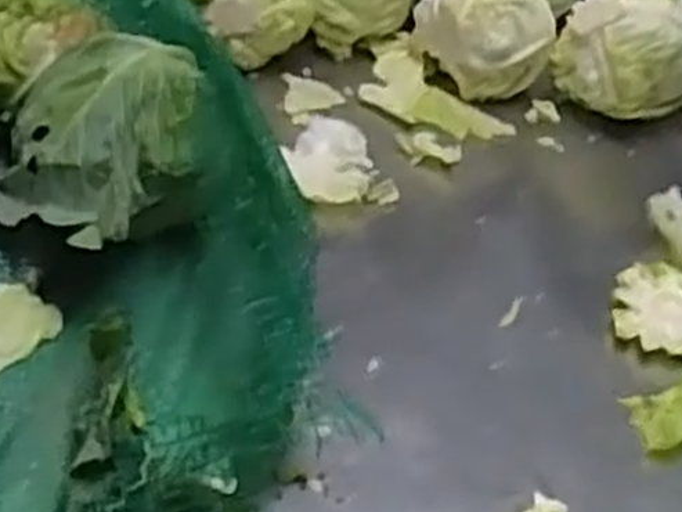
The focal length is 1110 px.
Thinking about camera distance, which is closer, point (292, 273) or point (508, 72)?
point (292, 273)

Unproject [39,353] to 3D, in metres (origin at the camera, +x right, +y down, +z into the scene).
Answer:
(-0.209, 0.068, 0.769)

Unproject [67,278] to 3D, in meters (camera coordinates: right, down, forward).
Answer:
(-0.202, 0.017, 0.814)

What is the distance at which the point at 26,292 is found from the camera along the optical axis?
0.805 metres

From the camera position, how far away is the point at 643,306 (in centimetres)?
85.0

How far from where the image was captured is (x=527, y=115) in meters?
1.061

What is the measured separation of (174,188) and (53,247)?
0.104 meters

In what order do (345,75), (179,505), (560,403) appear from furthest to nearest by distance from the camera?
(345,75) > (560,403) > (179,505)

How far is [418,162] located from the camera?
98.8 cm

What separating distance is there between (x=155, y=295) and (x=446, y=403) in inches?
8.55

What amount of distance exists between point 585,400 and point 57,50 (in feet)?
1.569

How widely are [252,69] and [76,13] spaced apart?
226 mm

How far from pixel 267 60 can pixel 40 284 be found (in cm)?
34.3

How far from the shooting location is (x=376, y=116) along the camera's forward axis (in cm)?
99.8

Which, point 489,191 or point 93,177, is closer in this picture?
point 93,177

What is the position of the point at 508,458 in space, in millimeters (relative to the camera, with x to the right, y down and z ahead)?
(109, 131, 755)

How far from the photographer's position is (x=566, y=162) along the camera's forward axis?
1.011 m

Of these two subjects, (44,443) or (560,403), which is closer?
(44,443)

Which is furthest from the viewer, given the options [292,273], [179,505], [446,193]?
[446,193]

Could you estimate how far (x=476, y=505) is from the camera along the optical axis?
2.388ft

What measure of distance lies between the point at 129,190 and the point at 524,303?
1.051 feet

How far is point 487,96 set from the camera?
1.050m

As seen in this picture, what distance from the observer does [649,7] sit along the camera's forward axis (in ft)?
3.248
